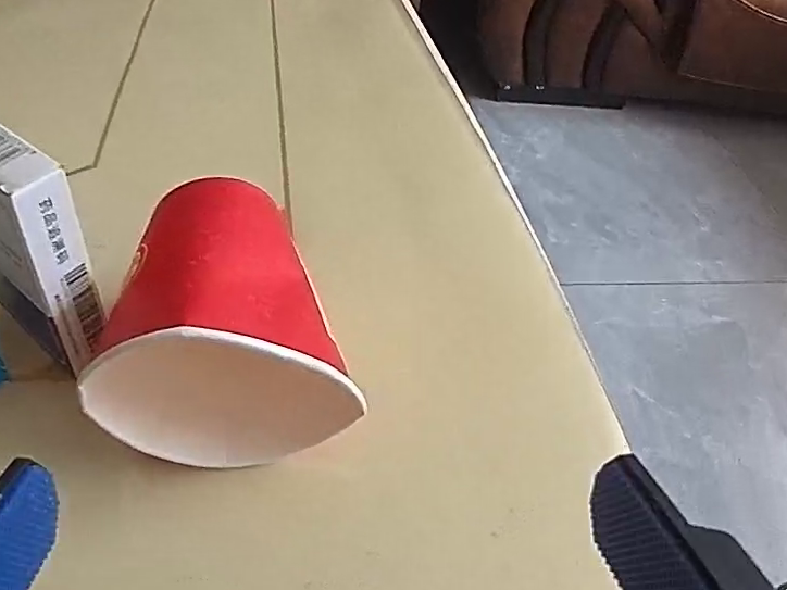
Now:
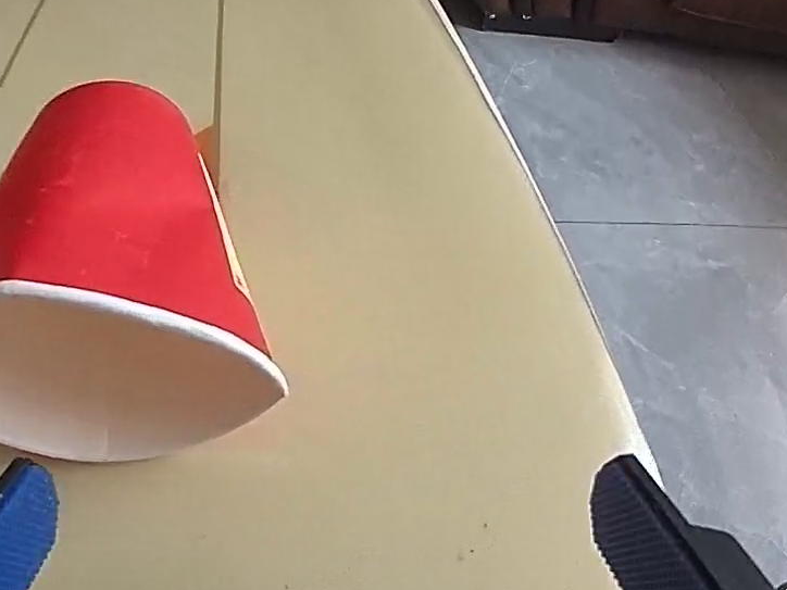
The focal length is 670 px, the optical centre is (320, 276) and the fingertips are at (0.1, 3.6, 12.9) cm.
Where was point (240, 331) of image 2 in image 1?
[337, 365]
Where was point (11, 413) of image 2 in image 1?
[157, 430]
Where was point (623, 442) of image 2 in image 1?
[622, 447]
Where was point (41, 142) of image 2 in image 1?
[177, 225]
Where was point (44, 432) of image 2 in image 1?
[180, 445]
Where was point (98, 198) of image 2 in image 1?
[231, 269]
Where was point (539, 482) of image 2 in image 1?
[551, 479]
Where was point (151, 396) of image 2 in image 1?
[264, 416]
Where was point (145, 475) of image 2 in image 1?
[249, 477]
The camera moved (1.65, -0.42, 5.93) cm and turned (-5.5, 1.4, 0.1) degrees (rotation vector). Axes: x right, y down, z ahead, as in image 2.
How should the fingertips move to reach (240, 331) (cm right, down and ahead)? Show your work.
In image 1: (337, 365)
Lens distortion: small
With the camera's turn undone = (337, 365) rotated by (5.5, -1.4, -0.1) degrees = (321, 300)
Disparity in x = 321 − 240 = 81 px
Pixels from centre = 321 − 320 = 1 px
Depth = (focal length × move right − pixels from centre × move ahead) / disparity = (670 × 1.65 − 1 × 5.93) / 81 = (1105.5 − 5.93) / 81 = 1099.57 / 81 = 13.6 cm
Right of the camera = (x − centre x) × depth / focal length = (240 − 320) × 13.6 / 670 = -1.6 cm
Down from the camera = (y − centre y) × depth / focal length = (331 − 276) × 13.6 / 670 = 1.1 cm
From the fingertips = (right, down, depth) − fingertips = (-1.6, 1.1, 13.6) − (0.1, 3.6, 12.9) = (-1.7, -2.5, 0.7) cm
Between the fingers? no
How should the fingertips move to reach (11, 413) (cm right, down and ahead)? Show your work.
In image 1: (157, 430)
Lens distortion: too large to triangulate
Estimated depth ≈ 14.0 cm
Right of the camera ≈ -7.1 cm
Down from the camera ≈ 3.1 cm
From the fingertips = (right, down, depth) − fingertips = (-7.1, 3.1, 14.0) − (0.1, 3.6, 12.9) = (-7.2, -0.5, 1.1) cm
Between the fingers? no
